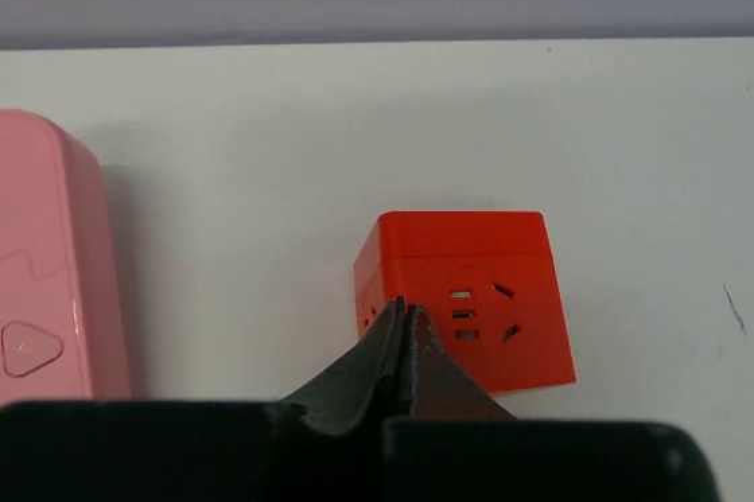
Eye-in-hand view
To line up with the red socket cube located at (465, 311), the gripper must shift right.
